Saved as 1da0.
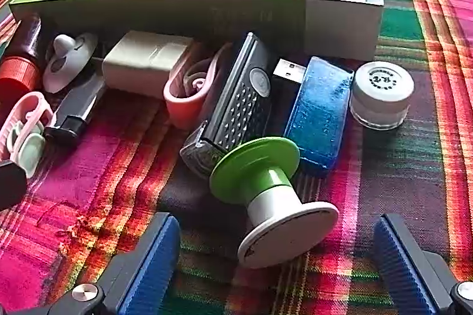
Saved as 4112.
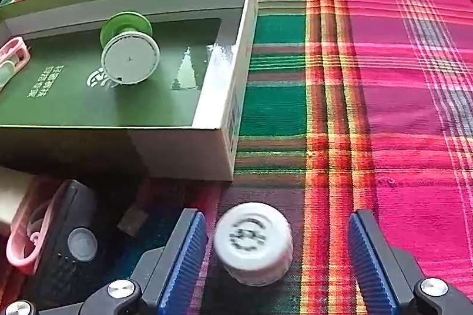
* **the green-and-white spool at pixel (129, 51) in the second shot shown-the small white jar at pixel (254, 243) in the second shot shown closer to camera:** The small white jar
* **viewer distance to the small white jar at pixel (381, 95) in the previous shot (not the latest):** 15 cm
